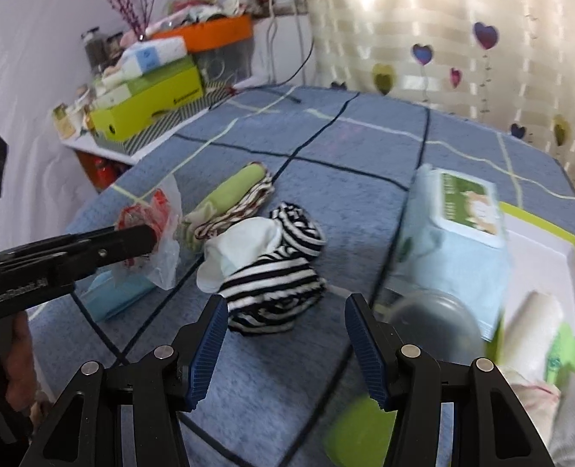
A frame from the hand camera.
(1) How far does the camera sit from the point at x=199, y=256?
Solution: 25.5 cm
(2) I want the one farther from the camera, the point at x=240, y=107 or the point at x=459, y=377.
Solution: the point at x=240, y=107
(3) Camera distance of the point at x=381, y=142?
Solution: 36.8 cm
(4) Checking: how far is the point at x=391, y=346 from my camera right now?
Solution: 7.9 cm
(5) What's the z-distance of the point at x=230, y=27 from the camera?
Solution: 52.5 cm
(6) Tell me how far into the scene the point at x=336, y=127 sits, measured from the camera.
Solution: 41.0 cm
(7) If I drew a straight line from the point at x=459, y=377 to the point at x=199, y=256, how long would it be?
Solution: 24.1 cm
